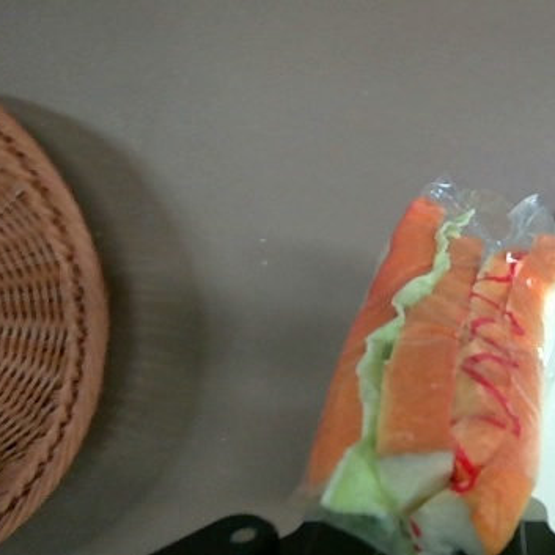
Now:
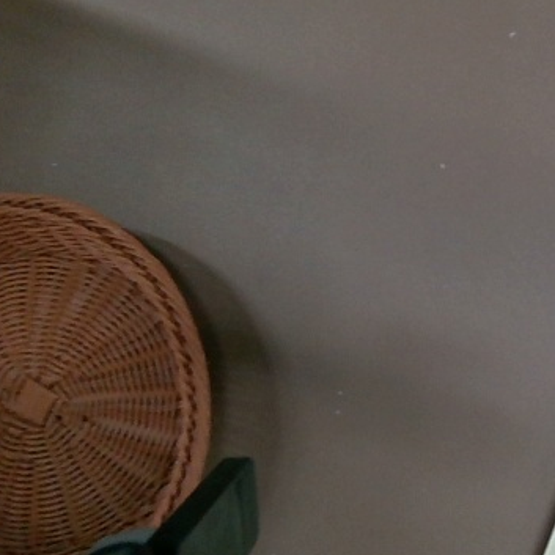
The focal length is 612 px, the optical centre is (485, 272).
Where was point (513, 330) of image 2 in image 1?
[454, 130]
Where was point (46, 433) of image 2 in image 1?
out of view
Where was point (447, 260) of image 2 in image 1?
[362, 60]
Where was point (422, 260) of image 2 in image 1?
[332, 65]
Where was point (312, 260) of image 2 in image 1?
[199, 86]
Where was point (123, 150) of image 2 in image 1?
out of view
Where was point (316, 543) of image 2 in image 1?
[272, 412]
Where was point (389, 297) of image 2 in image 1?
[301, 116]
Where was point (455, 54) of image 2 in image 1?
out of view
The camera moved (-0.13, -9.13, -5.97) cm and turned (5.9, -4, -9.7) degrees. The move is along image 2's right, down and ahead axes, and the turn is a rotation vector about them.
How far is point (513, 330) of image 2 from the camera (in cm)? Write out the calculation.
Same point in image 1: (454, 130)
Lens distortion: small
With the camera's turn undone = (454, 130) rotated by (-5.9, 4, 9.7) degrees = (515, 195)
Disparity in y = 195 - 330 = -135 px
Pixels from centre = 195 - 272 = -77 px
Depth = (focal length · move down - pixels from centre · move ahead) / disparity = (612 · (-9.13) - (-77) · (-5.97)) / (-135) = (-5587.56 - 459.69) / (-135) = -6047.25 / (-135) = 44.8 cm
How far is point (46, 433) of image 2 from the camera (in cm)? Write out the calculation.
Same point in image 1: out of view, so can't triangulate
Depth by eye ≈ 43.8 cm
